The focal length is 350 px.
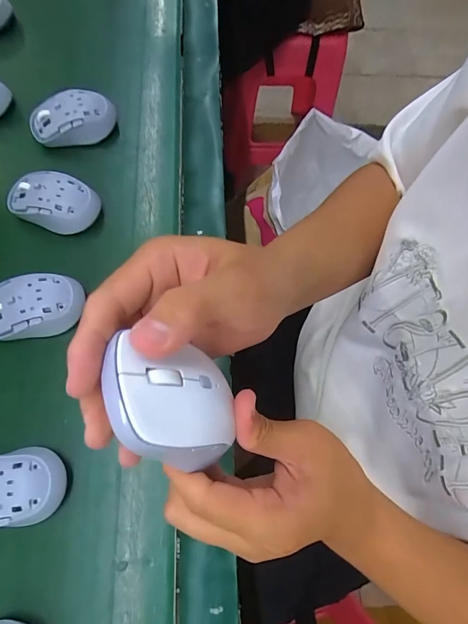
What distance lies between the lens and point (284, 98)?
1407 mm

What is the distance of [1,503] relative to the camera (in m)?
0.265

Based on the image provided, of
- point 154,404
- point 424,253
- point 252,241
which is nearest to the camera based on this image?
point 154,404

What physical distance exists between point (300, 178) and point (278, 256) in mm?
674

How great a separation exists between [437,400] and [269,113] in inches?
56.40

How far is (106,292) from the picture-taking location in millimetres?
157

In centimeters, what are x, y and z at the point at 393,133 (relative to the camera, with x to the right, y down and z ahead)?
(15.1, -16.7, 35.8)

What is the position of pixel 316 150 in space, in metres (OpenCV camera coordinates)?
(0.174, -0.341, 0.799)

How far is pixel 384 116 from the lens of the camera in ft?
5.405

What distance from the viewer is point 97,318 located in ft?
0.492

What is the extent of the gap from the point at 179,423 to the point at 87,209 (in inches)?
12.63

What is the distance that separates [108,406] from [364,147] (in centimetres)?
81.8

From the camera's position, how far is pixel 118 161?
44.4cm

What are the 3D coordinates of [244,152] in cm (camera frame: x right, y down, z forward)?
(3.2, -50.7, 119.7)

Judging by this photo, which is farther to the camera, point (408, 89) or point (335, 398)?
point (408, 89)

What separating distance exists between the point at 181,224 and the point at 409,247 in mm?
252

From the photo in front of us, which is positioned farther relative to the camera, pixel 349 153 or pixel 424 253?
pixel 349 153

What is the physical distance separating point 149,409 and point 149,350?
2.4cm

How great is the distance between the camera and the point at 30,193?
384 mm

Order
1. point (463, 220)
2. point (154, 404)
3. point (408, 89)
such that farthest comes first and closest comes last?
point (408, 89), point (463, 220), point (154, 404)

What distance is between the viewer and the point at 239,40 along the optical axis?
3.227 ft

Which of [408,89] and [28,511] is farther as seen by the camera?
[408,89]

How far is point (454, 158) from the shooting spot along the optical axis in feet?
0.759
